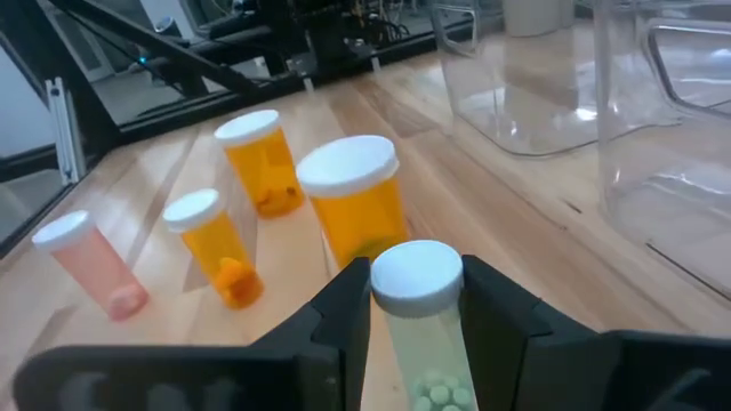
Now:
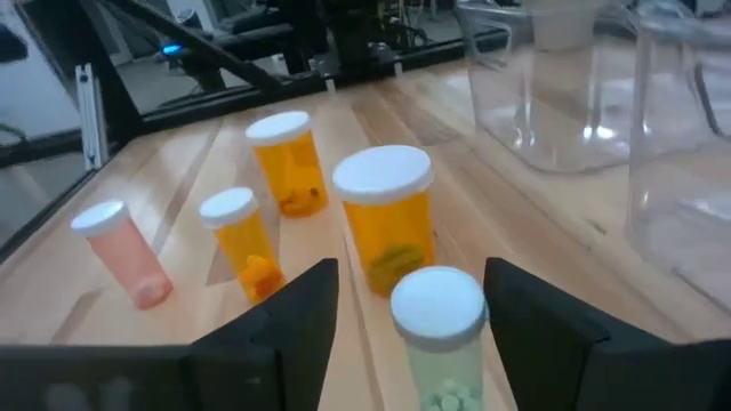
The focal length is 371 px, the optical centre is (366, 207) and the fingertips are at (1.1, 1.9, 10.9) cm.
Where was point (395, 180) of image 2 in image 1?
[361, 170]
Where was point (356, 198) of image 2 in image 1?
[322, 190]
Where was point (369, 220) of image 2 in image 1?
[337, 213]
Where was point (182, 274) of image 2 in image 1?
[158, 282]
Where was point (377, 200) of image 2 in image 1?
[343, 191]
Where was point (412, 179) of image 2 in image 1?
[378, 167]
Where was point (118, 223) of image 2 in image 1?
[83, 234]
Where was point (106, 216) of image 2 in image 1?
[70, 228]
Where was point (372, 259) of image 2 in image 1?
[345, 253]
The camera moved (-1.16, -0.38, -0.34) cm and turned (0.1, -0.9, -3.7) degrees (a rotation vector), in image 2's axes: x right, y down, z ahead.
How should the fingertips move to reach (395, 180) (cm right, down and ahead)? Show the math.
In image 1: (361, 170)
Lens distortion: small
Corrected for the turn = (361, 170) rotated by (-0.1, 0.9, 3.7) degrees = (369, 171)
Shift in x = 369 - 395 = -26 px
Pixels from centre = 369 - 366 = 3 px
Depth = (focal length × move right - pixels from centre × move ahead) / shift = (371 × (-1.16) - 3 × (-0.34)) / (-26) = (-430.36 - (-1.02)) / (-26) = -429.34 / (-26) = 16.5 cm
Right of the camera = (x - centre x) × depth / focal length = (395 - 366) × 16.5 / 371 = 1.3 cm
Down from the camera = (y - centre y) × depth / focal length = (180 - 207) × 16.5 / 371 = -1.2 cm
From the fingertips = (right, down, depth) - fingertips = (1.3, -1.2, 16.5) - (1.1, 1.9, 10.9) = (0.2, -3.1, 5.6) cm
Between the fingers? no
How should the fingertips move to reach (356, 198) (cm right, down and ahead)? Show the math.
In image 1: (322, 190)
Lens distortion: small
Corrected for the turn = (322, 190) rotated by (-0.1, 0.9, 3.7) degrees = (329, 188)
Shift in x = 329 - 356 = -27 px
Pixels from centre = 329 - 366 = -37 px
Depth = (focal length × move right - pixels from centre × move ahead) / shift = (371 × (-1.16) - (-37) × (-0.34)) / (-27) = (-430.36 - 12.58) / (-27) = -442.94 / (-27) = 16.4 cm
Right of the camera = (x - centre x) × depth / focal length = (356 - 366) × 16.4 / 371 = -0.4 cm
Down from the camera = (y - centre y) × depth / focal length = (198 - 207) × 16.4 / 371 = -0.4 cm
From the fingertips = (right, down, depth) - fingertips = (-0.4, -0.4, 16.4) - (1.1, 1.9, 10.9) = (-1.5, -2.3, 5.5) cm
Between the fingers? no
